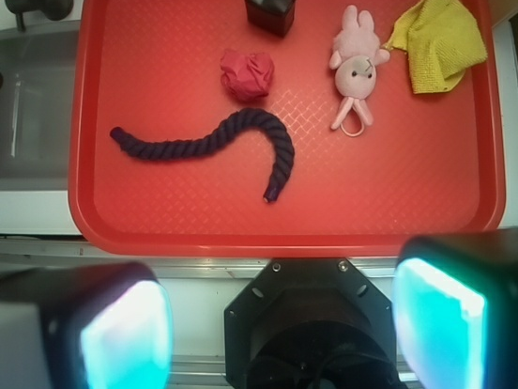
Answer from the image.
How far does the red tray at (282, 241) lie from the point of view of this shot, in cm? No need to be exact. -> 28 centimeters
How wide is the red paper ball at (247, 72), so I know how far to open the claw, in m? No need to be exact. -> 0.04 meters
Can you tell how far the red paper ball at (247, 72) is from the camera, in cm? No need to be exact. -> 25 centimeters
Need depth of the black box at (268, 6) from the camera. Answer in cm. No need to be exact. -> 25 centimeters
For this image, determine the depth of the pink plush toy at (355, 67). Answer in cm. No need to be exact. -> 26 centimeters
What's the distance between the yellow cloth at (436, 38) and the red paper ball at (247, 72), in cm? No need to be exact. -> 17 centimeters
